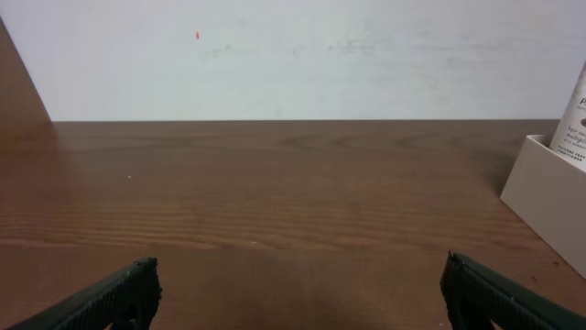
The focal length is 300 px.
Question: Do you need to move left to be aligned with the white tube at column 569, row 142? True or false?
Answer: false

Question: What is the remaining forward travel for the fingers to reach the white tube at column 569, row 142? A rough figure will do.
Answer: 20 centimetres

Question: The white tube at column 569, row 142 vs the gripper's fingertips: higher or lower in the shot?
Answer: higher

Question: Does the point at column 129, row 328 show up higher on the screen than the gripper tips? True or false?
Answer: false

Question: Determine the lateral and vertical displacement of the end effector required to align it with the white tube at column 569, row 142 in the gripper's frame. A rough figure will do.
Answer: right: 27 centimetres, then down: 4 centimetres

